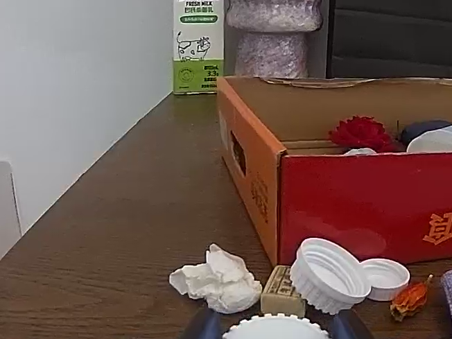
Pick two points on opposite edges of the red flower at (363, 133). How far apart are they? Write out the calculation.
Physical size: about 5.3 cm
Edge pixels: (332, 130), (390, 136)
Size in the image = sqrt((390 - 332)^2 + (136 - 130)^2) = 58 px
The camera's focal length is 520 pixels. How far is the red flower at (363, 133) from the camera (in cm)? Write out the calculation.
Depth = focal length * physical size / size in the image = 520 * 5.3 / 58 = 47.5 cm
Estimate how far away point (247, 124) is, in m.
0.320
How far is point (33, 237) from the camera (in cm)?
31.5
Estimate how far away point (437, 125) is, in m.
0.489
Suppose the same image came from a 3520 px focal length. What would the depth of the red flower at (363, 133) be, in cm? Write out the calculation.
Depth = focal length * physical size / size in the image = 3520 * 5.3 / 58 = 321.7 cm
